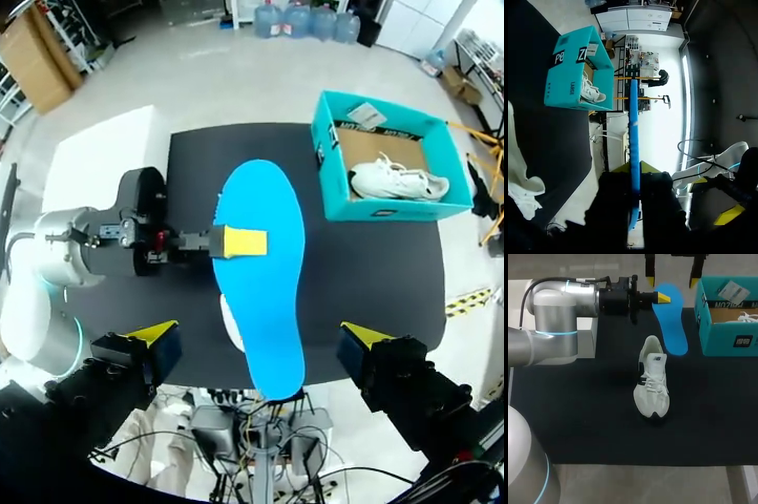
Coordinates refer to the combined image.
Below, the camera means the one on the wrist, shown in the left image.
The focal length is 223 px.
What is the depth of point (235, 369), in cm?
48.4
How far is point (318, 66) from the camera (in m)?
1.499
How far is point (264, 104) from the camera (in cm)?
143.5
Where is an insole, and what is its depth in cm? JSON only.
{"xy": [262, 283], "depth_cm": 20.6}
